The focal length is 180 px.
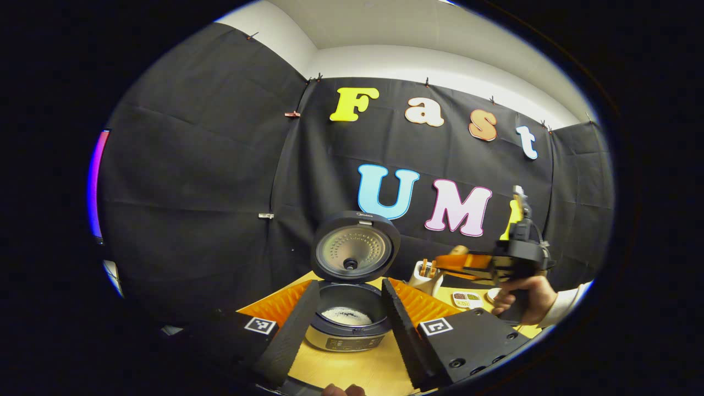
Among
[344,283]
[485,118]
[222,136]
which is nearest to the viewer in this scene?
[344,283]

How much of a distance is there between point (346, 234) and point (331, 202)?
22.45 inches

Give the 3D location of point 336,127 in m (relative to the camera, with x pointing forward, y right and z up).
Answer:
(1.010, -0.100, 0.533)

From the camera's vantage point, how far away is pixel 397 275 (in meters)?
0.881

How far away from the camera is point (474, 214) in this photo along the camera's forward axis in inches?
31.46

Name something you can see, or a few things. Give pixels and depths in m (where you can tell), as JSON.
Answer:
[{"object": "rice cooker", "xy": [344, 336]}, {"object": "white toaster", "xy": [426, 278], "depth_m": 0.575}]

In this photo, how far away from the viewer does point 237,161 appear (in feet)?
2.408

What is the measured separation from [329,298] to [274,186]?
0.822m

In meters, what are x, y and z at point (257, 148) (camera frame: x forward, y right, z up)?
(0.838, -0.535, 0.343)

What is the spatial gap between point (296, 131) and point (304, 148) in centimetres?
16.7

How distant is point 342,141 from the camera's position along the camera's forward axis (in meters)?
1.003

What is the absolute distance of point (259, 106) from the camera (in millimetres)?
767

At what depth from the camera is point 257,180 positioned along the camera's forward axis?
88.3 cm

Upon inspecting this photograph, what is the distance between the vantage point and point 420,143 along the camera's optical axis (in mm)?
900

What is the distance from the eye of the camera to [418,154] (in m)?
0.900

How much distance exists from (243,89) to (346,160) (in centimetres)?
78.0

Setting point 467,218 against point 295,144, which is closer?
point 467,218

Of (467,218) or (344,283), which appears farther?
(467,218)
